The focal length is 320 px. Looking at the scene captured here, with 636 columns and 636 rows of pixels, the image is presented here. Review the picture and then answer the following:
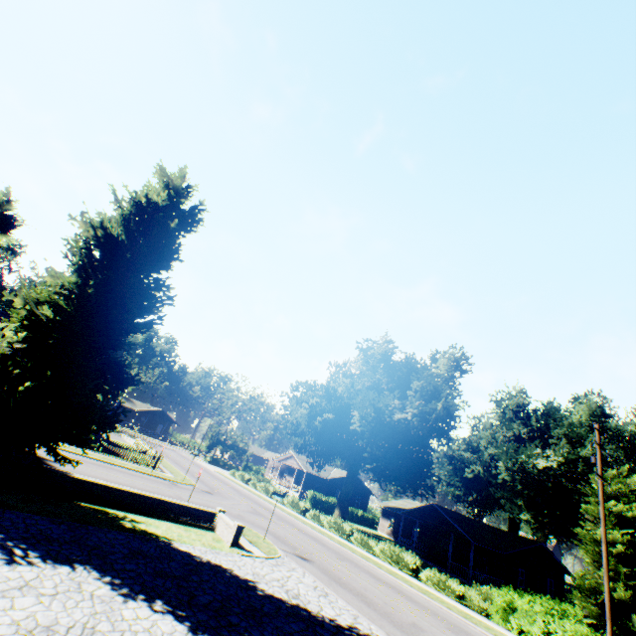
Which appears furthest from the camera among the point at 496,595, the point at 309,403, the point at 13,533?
the point at 309,403

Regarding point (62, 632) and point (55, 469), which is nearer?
point (62, 632)

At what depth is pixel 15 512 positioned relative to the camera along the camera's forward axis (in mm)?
10453

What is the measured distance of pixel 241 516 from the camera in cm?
2298

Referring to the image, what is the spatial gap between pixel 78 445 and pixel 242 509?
1629 cm

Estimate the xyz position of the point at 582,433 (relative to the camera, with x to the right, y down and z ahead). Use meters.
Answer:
(34.77, 15.20, 41.75)

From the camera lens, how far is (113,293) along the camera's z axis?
14188 millimetres

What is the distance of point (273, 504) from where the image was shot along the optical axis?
35188 millimetres

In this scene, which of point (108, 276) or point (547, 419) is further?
point (547, 419)

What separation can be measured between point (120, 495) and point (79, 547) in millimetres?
5753

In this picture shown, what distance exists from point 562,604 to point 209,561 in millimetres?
26688

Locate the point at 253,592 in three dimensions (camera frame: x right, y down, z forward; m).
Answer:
(-2.22, 9.53, 11.03)

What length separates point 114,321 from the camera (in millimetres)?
13445

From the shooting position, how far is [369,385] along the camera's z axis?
39.9 meters

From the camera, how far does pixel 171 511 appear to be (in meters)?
16.0

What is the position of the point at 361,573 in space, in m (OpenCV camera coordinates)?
(2.60, 15.39, 19.12)

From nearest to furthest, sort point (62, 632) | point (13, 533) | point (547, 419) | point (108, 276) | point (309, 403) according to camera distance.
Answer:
point (62, 632) < point (13, 533) < point (108, 276) < point (309, 403) < point (547, 419)

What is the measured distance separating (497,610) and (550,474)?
1042 inches

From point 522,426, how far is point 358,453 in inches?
1090

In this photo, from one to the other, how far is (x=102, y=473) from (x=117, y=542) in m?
11.8

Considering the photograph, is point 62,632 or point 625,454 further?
point 625,454

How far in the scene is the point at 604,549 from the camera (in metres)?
16.2

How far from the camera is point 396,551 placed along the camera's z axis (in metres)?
25.5
